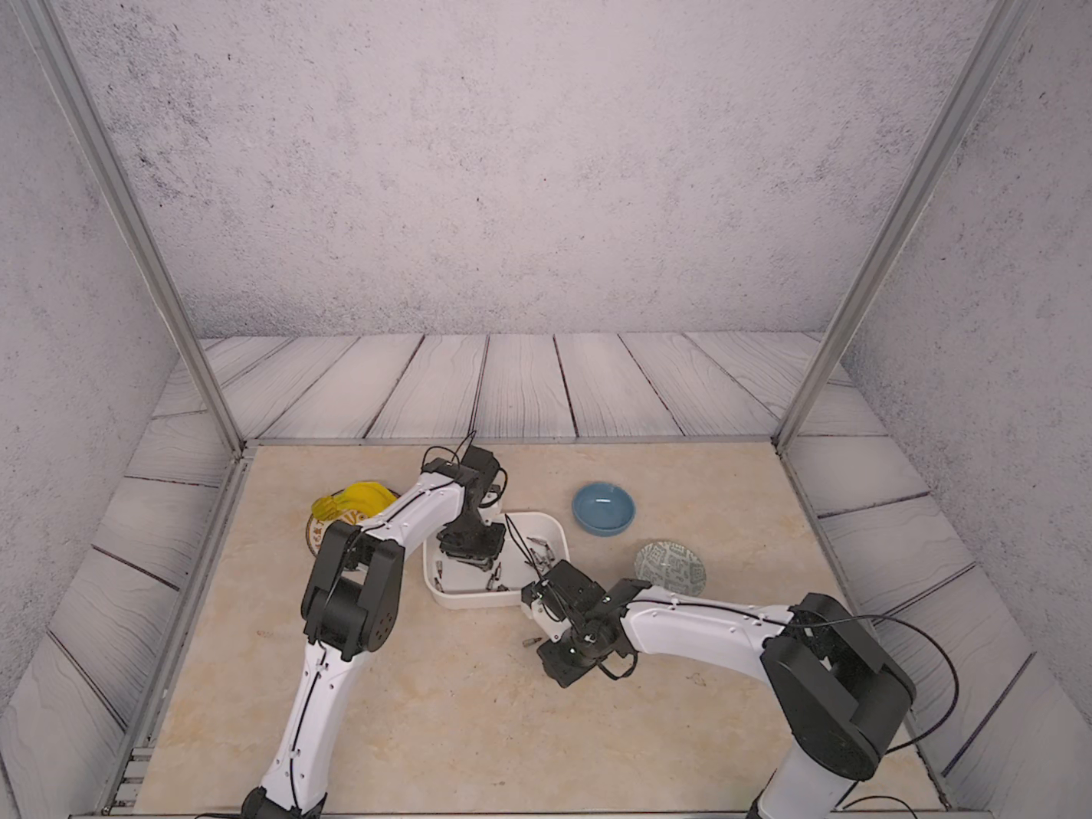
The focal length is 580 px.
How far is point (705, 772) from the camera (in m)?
0.816
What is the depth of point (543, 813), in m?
0.783
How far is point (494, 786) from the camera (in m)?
0.804
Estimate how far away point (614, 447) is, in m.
1.240
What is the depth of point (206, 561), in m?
1.069
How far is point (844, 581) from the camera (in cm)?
106.5
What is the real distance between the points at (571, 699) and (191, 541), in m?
0.757
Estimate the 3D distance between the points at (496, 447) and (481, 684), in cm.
53.6
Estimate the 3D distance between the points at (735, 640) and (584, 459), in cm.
71.0
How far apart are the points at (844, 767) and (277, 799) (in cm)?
56.5
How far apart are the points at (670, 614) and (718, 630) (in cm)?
6.0
